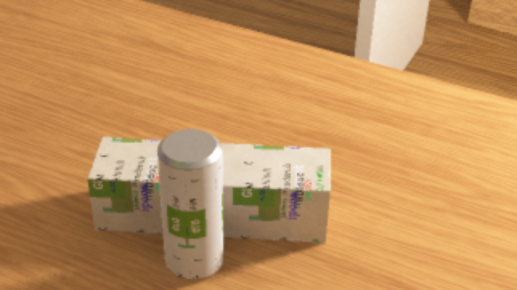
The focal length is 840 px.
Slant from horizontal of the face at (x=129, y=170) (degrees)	0
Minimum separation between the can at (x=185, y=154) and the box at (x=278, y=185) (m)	0.007
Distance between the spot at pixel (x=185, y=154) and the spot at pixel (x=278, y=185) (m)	0.115
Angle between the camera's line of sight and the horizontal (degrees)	37
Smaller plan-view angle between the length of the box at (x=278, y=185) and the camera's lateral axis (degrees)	4
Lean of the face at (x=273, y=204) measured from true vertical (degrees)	0
